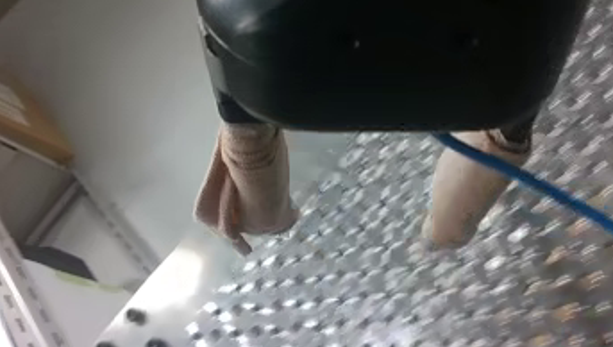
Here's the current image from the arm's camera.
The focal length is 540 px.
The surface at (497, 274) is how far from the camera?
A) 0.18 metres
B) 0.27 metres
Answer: B
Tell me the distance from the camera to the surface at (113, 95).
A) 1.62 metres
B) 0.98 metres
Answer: A
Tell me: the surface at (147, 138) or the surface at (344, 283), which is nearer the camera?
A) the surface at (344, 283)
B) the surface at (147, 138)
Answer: A
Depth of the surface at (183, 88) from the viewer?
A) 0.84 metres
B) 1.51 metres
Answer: B
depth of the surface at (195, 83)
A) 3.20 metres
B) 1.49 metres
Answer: B
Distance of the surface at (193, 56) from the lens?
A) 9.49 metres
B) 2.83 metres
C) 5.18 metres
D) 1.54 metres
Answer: D
